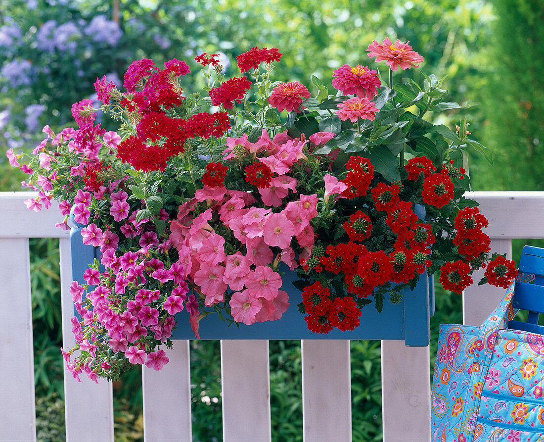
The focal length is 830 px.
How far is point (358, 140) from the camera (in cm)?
132.4
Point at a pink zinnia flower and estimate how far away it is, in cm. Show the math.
Location: (395, 54)
Opposite edges: (368, 47), (422, 61)
Span in the image = √((422 - 368)² + (61 - 47)²) = 56 px
Real span ≈ 8.9 cm
Distance from the camera = focal length · real span / span in the image = 830 · 8.9 / 56 = 131.9 cm
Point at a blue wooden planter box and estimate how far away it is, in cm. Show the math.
Location: (293, 321)
Opposite edges: (72, 277), (429, 329)
Span in the image = √((429 - 72)² + (329 - 277)²) = 361 px
Real span ≈ 59.8 cm
Distance from the camera = focal length · real span / span in the image = 830 · 59.8 / 361 = 137.5 cm
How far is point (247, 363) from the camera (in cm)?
160.0
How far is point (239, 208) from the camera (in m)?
1.304
